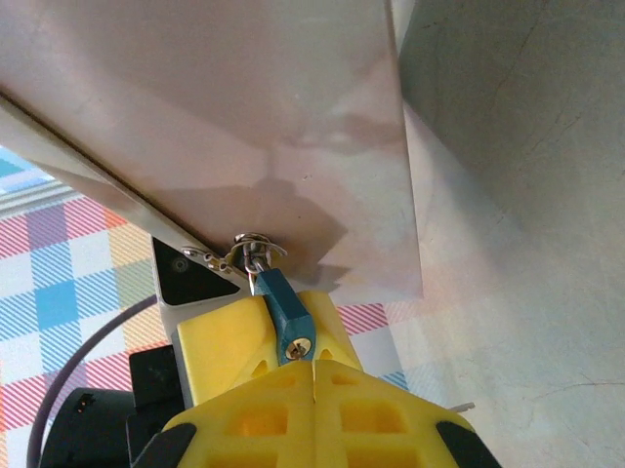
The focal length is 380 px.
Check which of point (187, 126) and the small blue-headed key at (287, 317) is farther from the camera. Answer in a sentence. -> As for point (187, 126) and the small blue-headed key at (287, 317), the farther away is the small blue-headed key at (287, 317).
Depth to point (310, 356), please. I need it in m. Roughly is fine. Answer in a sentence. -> Point (310, 356) is at a depth of 0.11 m.
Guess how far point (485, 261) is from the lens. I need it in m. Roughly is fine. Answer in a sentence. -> The camera sees point (485, 261) at a depth of 0.22 m.
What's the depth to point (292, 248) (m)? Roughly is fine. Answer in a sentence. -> From the lens, point (292, 248) is about 0.14 m away.
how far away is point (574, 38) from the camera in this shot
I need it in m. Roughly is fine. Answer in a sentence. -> Point (574, 38) is at a depth of 0.12 m.
